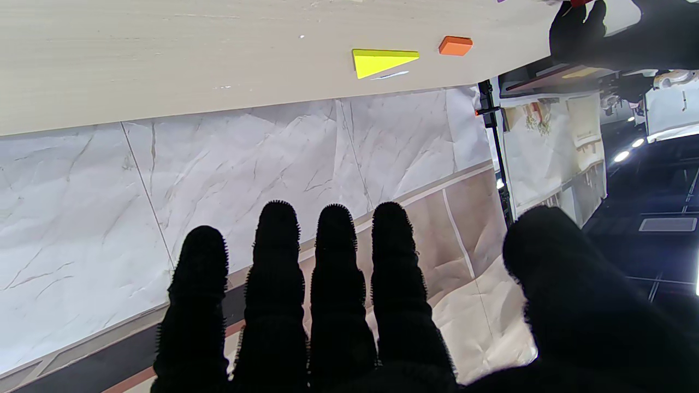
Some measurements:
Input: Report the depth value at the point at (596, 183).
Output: ~2.5 metres
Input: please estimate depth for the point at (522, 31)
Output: ~0.5 metres
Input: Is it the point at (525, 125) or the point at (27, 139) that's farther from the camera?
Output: the point at (525, 125)
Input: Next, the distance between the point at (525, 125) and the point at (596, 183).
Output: ~1.3 metres
